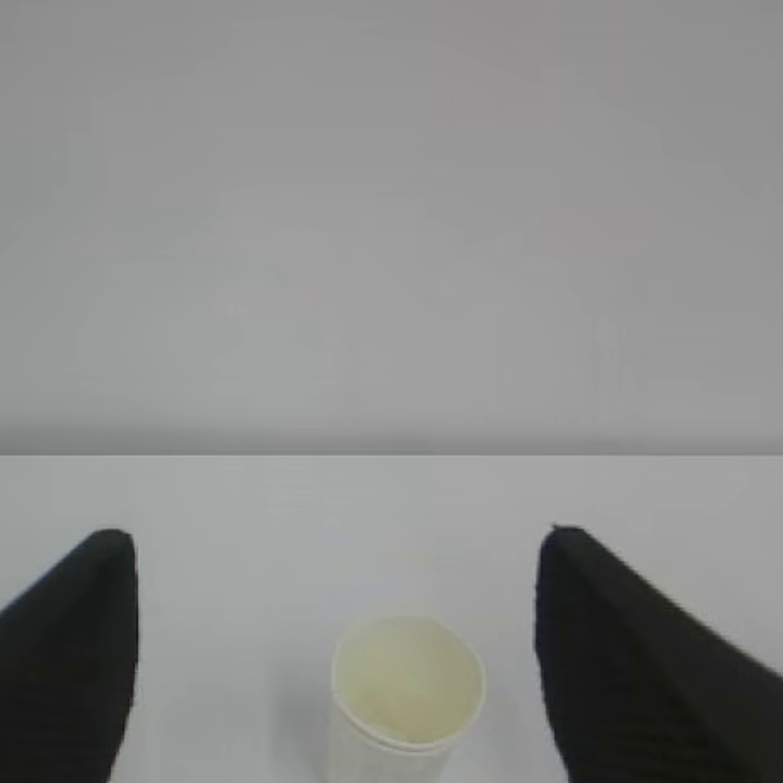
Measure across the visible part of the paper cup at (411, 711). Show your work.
Physical span ~ 6.5 cm
Opposite edges: (331, 711), (478, 711)
Apparent span = 478 - 331 = 147 px
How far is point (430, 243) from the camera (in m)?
0.57
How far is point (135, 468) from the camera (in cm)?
59.8
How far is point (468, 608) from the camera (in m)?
0.54
